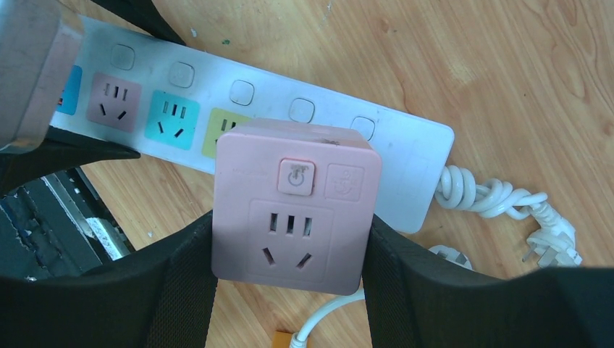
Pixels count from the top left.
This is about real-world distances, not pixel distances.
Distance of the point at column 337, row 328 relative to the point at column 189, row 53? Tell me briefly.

24.1 cm

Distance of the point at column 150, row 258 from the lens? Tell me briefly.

Close to 8.5 cm.

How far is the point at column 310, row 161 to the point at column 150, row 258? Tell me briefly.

About 5.7 cm.

